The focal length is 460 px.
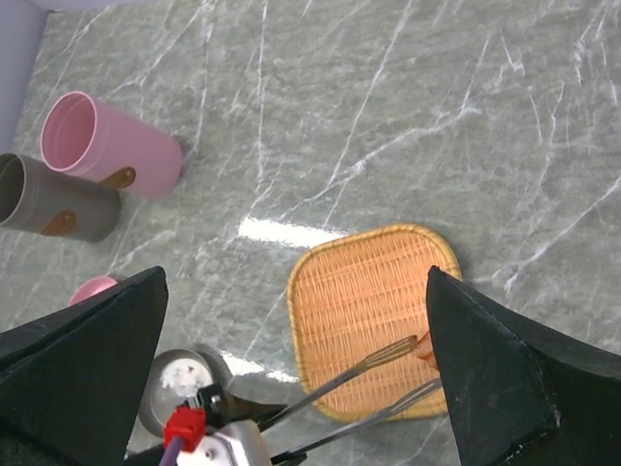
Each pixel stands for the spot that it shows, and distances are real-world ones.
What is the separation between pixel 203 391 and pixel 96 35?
76.4 cm

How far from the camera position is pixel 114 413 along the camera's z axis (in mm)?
111

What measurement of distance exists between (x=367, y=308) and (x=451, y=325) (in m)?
0.398

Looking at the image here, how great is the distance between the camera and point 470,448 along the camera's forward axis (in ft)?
0.355

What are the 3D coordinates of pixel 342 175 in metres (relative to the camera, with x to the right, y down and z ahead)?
(0.039, -0.071, 0.564)

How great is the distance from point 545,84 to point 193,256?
1.601 ft

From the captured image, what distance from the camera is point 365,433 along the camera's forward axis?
500 mm

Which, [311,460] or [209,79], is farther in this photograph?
[209,79]

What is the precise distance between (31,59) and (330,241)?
0.807 metres

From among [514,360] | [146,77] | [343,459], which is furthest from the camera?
[146,77]

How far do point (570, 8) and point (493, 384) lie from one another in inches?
20.95

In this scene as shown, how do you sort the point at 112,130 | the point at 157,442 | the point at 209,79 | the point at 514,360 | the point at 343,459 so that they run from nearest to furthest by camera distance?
the point at 514,360 < the point at 343,459 < the point at 112,130 < the point at 157,442 < the point at 209,79

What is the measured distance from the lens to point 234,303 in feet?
1.970

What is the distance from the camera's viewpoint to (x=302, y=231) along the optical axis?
1.886ft

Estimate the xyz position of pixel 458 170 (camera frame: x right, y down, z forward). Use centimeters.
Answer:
(16.5, -7.0, 50.3)

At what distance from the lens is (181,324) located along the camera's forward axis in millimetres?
632

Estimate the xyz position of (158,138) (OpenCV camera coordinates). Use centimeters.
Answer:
(-21.7, -13.5, 64.4)

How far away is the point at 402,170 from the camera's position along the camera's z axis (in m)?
0.532

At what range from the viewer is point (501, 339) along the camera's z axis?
90mm

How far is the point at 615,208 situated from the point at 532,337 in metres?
0.429

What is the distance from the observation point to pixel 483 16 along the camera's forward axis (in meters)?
0.520

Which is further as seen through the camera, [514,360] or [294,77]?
[294,77]

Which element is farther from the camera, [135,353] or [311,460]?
[311,460]
